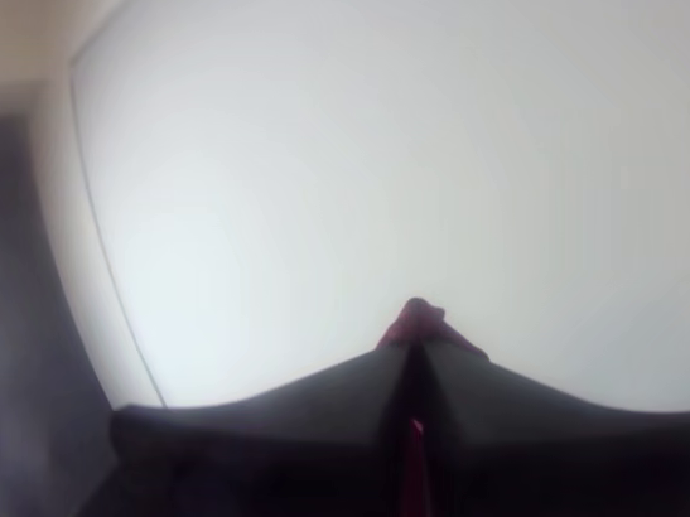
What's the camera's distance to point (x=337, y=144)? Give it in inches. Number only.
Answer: 24.8
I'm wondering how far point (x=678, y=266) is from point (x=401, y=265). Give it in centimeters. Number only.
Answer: 38.8
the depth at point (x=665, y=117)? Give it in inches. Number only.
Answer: 15.2
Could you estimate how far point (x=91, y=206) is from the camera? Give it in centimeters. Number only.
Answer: 112.8
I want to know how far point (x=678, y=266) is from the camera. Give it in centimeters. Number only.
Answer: 42.4
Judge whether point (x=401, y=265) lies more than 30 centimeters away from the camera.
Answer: yes
